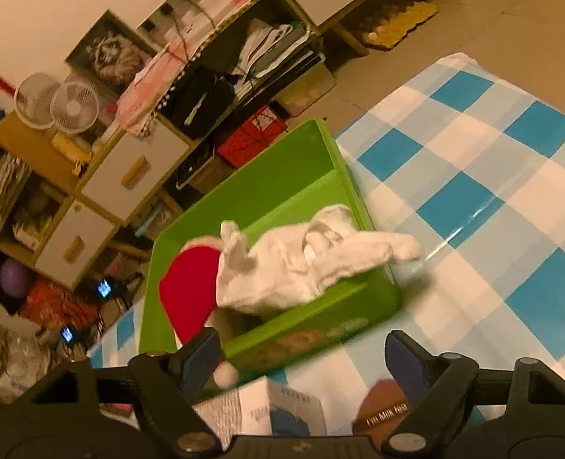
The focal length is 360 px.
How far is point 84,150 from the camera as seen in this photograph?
1.18 metres

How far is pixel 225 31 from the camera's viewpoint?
103.2 centimetres

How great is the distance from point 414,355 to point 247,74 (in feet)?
3.59

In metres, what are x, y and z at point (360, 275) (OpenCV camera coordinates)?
(0.046, 0.027, 0.208)

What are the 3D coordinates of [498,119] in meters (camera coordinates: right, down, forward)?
(0.197, -0.105, 0.277)

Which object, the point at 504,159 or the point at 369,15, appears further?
the point at 369,15

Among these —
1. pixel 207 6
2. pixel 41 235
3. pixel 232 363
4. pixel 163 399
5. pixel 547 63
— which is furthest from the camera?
pixel 41 235

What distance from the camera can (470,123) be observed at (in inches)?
11.73

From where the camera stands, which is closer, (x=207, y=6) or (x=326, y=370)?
(x=326, y=370)

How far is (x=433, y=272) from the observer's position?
246 millimetres

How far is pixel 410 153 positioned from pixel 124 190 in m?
1.05

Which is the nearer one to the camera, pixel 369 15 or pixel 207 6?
pixel 207 6

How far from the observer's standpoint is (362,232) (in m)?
0.21

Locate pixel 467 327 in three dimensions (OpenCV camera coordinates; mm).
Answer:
(121, 63, 207)

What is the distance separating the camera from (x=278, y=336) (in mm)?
232

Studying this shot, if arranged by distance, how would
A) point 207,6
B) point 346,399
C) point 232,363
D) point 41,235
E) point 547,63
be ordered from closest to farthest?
point 346,399 < point 232,363 < point 547,63 < point 207,6 < point 41,235

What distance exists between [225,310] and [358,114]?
2.874 feet

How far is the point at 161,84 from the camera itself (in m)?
1.00

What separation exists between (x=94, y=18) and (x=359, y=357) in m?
1.37

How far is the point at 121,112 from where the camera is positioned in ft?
3.46

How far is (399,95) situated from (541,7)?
91.3 cm

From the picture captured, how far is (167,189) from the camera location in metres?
1.25

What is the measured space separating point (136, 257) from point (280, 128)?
2.459ft
